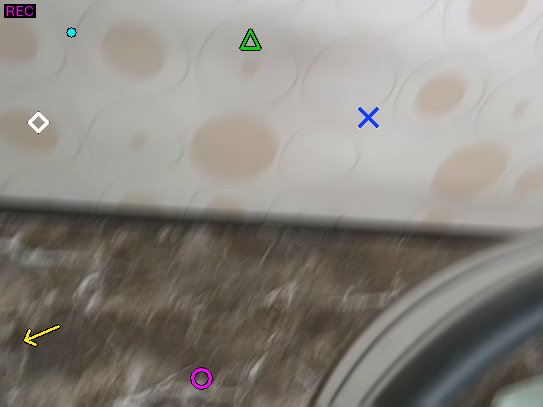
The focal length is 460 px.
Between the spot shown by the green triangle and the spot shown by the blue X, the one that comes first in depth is the spot shown by the green triangle.
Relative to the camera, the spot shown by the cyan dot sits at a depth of 45cm.
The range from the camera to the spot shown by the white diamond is 52cm.
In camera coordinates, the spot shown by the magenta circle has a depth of 50cm.
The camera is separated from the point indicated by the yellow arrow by 49cm.
